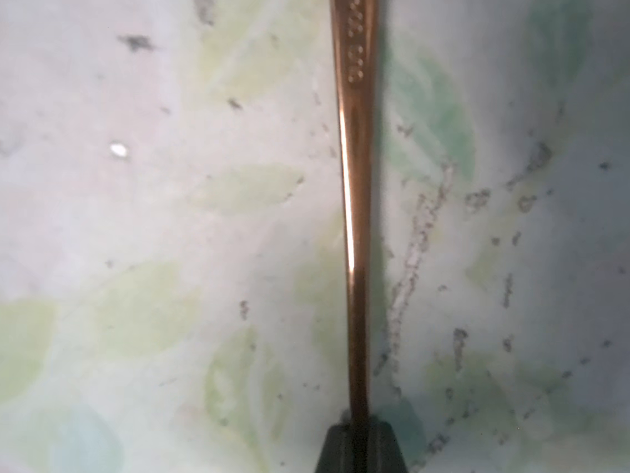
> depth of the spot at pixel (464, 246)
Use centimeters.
8.5 cm
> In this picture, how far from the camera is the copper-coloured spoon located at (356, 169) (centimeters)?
7.7 cm
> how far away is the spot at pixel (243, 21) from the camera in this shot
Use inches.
2.9 in
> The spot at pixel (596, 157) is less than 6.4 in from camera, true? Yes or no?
yes
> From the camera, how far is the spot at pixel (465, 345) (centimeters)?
9.2 cm
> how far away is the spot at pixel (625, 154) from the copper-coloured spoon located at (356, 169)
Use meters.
0.061 m
